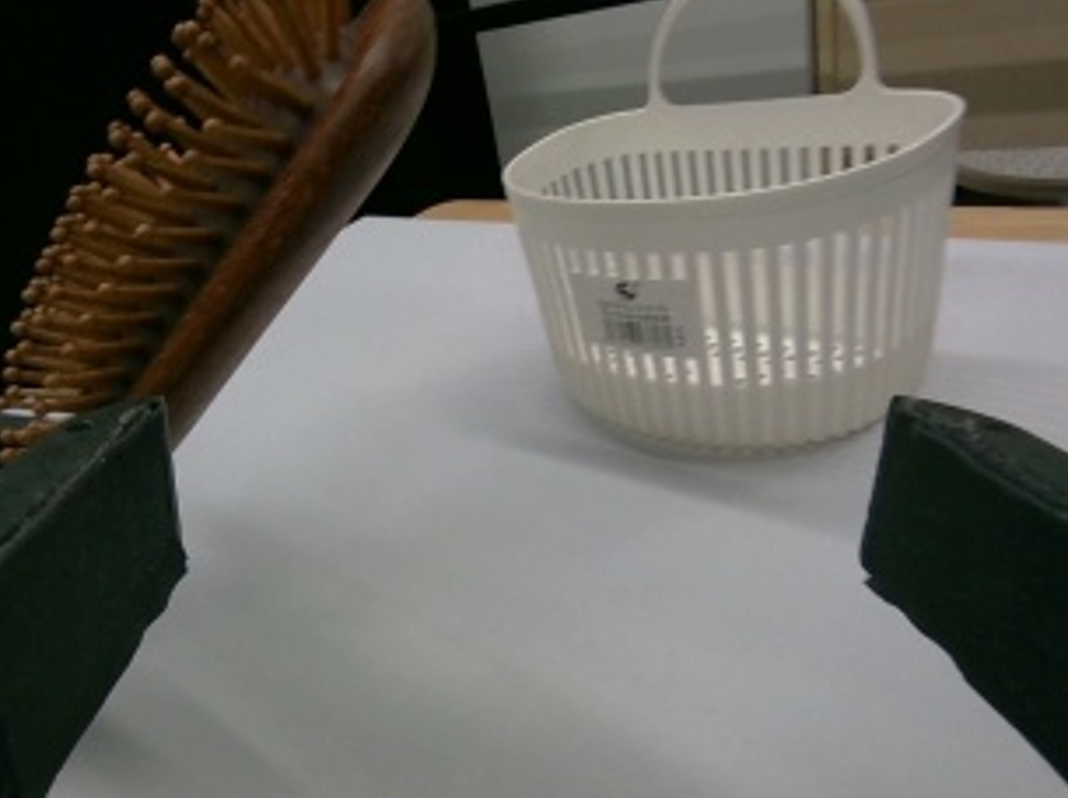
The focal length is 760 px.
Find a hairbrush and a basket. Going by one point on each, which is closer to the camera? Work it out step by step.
Hairbrush: pixel (274, 169), depth ~ 13.4 cm
Basket: pixel (733, 292), depth ~ 23.9 cm
Compare the depths: 13.4 < 23.9
Closer: hairbrush
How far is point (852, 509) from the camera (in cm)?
24.0
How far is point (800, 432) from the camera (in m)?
0.263
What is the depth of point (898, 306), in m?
0.249
